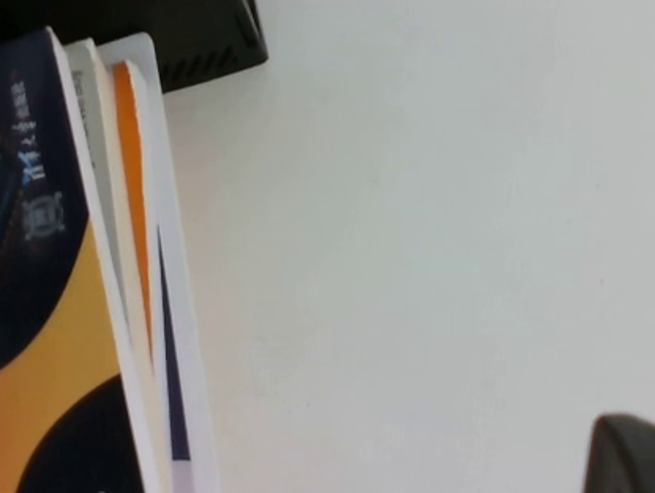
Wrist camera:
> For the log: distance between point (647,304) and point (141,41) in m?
About 0.210 metres.
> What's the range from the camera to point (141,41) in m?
About 0.361 metres.
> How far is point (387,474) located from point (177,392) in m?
My estimate is 0.083 metres.
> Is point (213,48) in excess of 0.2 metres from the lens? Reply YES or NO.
YES
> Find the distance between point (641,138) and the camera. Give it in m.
Around 0.372 metres.
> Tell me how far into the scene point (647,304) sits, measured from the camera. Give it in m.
Estimated at 0.352 metres.
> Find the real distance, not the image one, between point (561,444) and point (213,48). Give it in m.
Somewhere around 0.202 metres.
